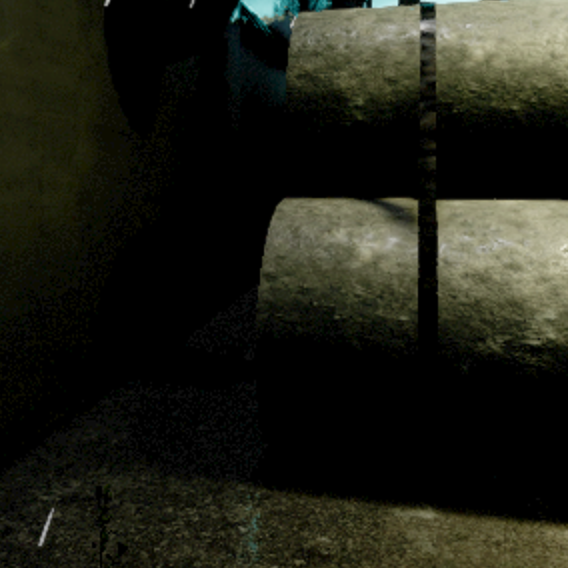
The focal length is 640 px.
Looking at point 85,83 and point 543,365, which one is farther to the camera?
point 85,83

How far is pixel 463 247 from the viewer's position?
4.51 meters

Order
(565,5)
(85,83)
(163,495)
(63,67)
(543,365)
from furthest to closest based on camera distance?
(85,83) > (63,67) > (565,5) > (163,495) > (543,365)

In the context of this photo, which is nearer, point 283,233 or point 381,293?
point 381,293

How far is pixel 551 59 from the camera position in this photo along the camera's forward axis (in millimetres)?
4846

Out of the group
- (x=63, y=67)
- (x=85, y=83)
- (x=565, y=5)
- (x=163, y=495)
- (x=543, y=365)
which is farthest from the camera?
(x=85, y=83)

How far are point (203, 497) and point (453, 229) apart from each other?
254 cm

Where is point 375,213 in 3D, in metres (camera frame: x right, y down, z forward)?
(0.68, -0.58, 4.89)

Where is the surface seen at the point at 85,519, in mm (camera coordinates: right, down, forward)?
(-1282, 1450, 4285)

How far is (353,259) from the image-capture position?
15.0 feet

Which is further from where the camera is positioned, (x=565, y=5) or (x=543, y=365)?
(x=565, y=5)

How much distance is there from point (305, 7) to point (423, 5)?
41.2ft

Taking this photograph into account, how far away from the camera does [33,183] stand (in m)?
5.32

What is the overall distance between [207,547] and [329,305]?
1662 millimetres

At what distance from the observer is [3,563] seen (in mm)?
3822

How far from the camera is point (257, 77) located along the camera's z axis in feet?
41.3

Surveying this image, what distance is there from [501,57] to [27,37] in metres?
3.88

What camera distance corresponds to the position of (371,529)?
4291 millimetres

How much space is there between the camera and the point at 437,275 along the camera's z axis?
14.5 ft

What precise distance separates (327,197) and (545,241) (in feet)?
6.16

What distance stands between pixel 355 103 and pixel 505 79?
3.81ft

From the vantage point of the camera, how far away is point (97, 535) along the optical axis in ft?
13.5

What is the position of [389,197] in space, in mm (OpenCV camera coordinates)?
(893, -791, 5516)
